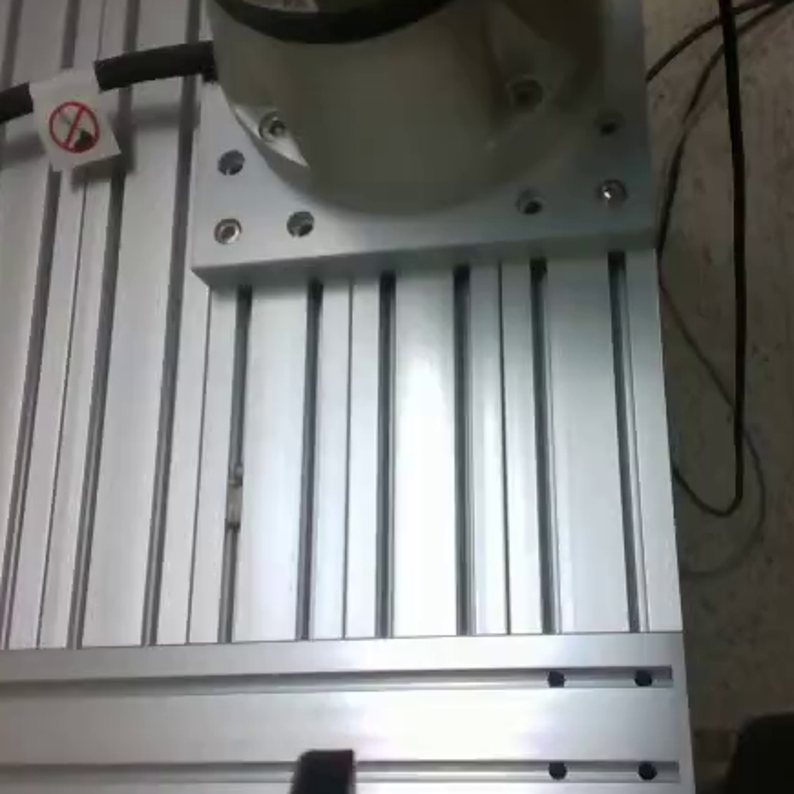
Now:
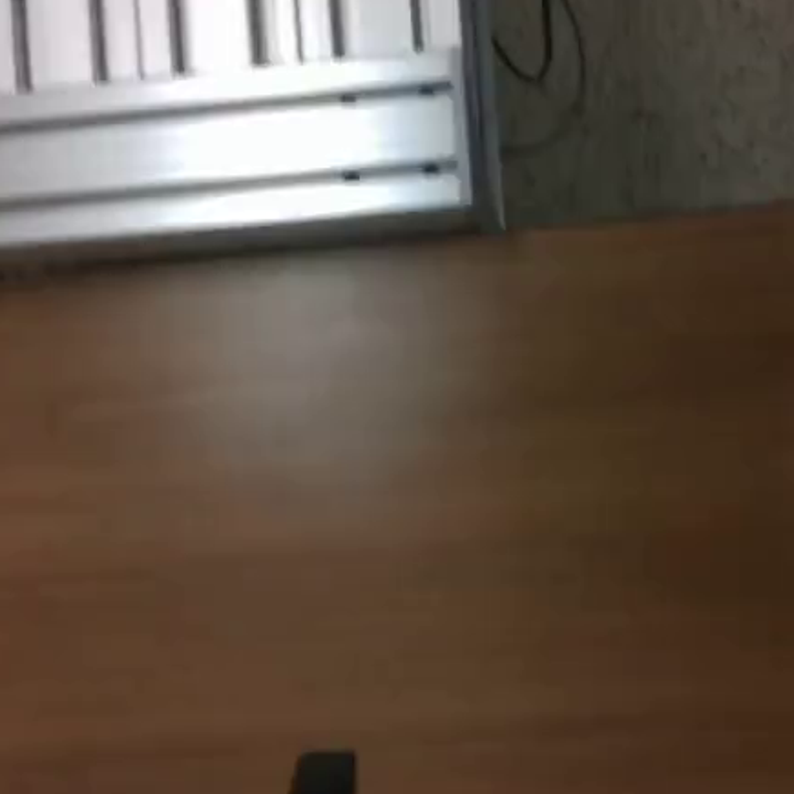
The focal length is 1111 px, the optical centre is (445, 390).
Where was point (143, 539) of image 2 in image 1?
out of view
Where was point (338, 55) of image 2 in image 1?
[548, 629]
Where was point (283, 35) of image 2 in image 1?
[491, 602]
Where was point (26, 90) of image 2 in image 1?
[227, 640]
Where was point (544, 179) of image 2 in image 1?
[723, 606]
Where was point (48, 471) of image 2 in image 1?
out of view
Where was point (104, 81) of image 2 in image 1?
[306, 637]
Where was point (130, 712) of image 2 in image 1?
out of view
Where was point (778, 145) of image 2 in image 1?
out of view
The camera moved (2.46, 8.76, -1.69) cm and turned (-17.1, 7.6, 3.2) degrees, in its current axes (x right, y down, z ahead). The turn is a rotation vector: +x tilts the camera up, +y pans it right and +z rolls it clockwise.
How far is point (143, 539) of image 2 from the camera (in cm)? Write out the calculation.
In image 1: out of view, so can't triangulate
Depth by eye: about 48.0 cm
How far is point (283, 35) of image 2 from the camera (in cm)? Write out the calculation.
In image 1: (491, 602)
Lens distortion: small
Corrected for the turn = (491, 602) rotated by (17.1, -7.6, -3.2) degrees = (345, 268)
Disparity in y = 268 - 35 = 233 px
Pixels from centre = 268 - 390 = -122 px
Depth = (focal length * move down - pixels from centre * move ahead) / disparity = (1111 * 8.76 - (-122) * (-1.69)) / 233 = (9732.36 - 206.18) / 233 = 9526.18 / 233 = 40.9 cm
